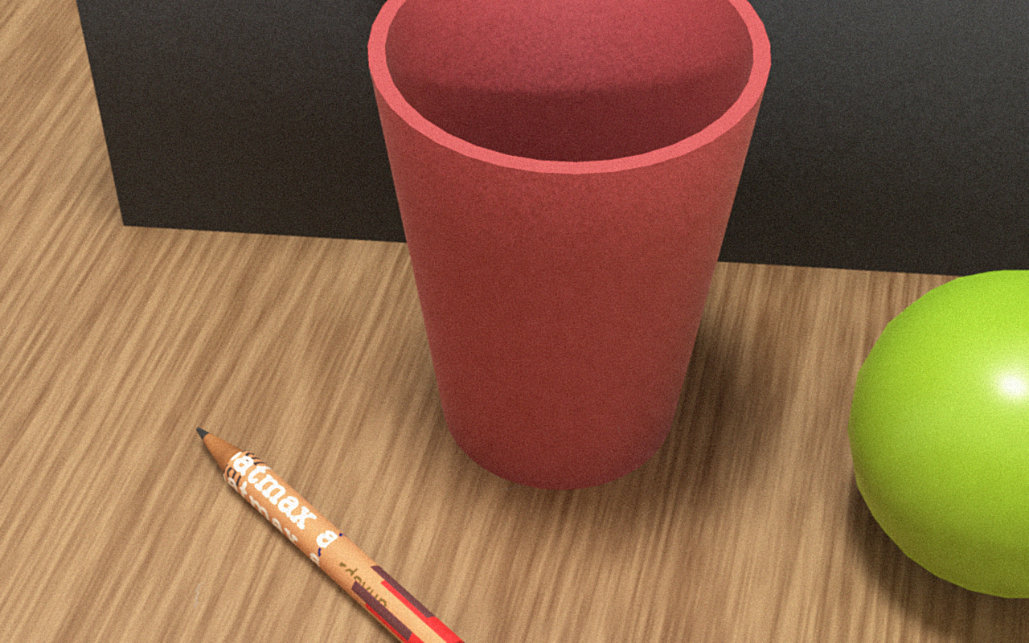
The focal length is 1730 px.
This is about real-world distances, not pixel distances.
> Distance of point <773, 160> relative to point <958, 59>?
~46 millimeters
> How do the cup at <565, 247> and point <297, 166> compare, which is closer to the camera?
the cup at <565, 247>
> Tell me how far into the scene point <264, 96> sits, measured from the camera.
~378 millimeters
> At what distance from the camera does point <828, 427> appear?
~365 millimeters
